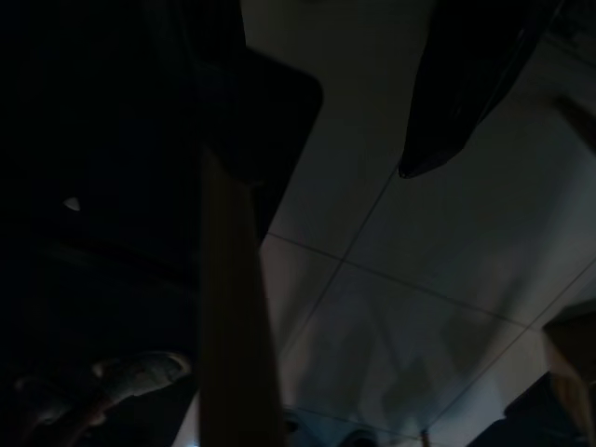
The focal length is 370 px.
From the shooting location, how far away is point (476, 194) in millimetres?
844

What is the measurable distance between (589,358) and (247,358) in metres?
1.148

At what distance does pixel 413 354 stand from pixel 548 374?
0.446m

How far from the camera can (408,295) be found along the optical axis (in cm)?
97.1

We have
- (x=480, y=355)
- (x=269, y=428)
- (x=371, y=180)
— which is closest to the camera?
(x=269, y=428)

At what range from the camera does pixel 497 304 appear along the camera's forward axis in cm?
98.7

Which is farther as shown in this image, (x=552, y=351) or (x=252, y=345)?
(x=552, y=351)

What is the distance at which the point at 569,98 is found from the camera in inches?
29.57

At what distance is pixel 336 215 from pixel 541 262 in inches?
21.40

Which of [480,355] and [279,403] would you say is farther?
[480,355]

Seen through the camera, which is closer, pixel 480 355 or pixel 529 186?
pixel 529 186

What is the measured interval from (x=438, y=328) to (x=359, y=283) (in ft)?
0.915

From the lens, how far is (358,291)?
0.966 meters

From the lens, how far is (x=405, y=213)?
34.03 inches

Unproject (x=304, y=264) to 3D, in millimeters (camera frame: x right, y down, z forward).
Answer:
(23, 90, 928)

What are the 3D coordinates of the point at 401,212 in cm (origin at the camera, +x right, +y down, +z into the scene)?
(24.9, -3.6, 86.3)

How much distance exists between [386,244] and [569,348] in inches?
22.77

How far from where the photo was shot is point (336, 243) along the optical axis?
2.954ft

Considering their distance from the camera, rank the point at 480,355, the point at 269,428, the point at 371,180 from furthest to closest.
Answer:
the point at 480,355 → the point at 371,180 → the point at 269,428

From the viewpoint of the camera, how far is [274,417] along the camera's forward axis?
0.309 feet

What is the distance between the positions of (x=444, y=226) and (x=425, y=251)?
78 mm

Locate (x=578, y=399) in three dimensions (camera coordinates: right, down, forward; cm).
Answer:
(76.1, 46.0, 97.6)

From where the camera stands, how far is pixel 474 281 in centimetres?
95.1
